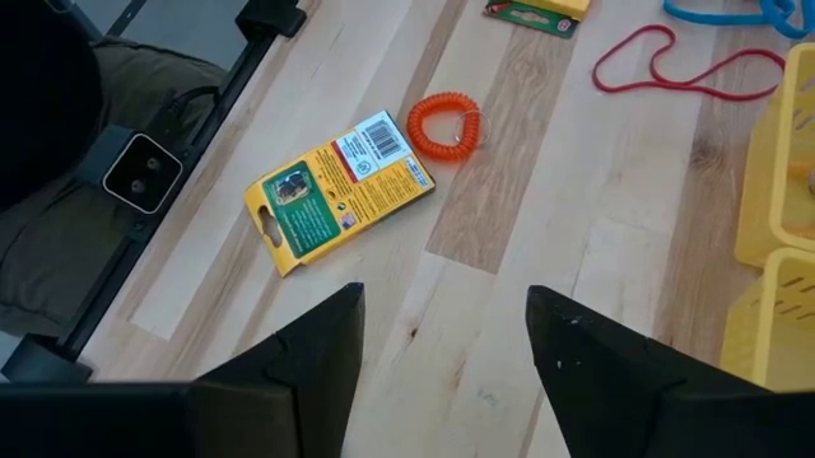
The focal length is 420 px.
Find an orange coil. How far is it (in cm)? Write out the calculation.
Pixel: (442, 102)
Endpoints: (408, 122), (479, 130)
Span in the image = sqrt((479 - 408)**2 + (130 - 122)**2) = 71 px
True span ~ 4.9 cm
Distance = focal length * true span / span in the image = 420 * 4.9 / 71 = 29.0 cm
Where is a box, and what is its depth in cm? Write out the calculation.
Pixel: (329, 195)
Endpoints: (261, 234), (411, 150)
Span in the image = sqrt((411 - 261)**2 + (234 - 150)**2) = 172 px
True span ~ 11.3 cm
Distance = focal length * true span / span in the image = 420 * 11.3 / 172 = 27.6 cm
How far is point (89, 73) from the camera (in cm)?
61.7
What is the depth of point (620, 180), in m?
0.256
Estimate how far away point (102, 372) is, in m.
0.257
